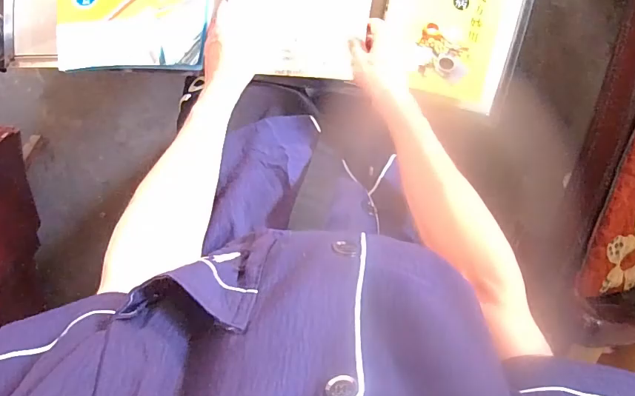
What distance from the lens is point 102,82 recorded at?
125.9cm

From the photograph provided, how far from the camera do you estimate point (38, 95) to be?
48.32 inches

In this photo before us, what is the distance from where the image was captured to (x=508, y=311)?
329 mm

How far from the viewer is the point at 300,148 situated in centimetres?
50.3

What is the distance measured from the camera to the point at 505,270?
357 mm

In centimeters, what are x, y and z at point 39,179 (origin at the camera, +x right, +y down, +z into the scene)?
(-92.1, -8.7, 131.2)

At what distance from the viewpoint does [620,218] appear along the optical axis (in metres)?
1.11

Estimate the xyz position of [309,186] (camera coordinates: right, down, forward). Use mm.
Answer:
(-8, -11, 439)

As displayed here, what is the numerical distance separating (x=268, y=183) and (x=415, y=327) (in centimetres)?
25.2

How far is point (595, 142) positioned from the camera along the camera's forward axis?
3.860 feet

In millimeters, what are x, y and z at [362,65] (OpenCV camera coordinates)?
(53, -154, 510)

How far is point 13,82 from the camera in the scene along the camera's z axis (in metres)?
1.22

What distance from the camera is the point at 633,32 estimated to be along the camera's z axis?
1066mm

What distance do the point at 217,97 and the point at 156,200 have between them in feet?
0.48
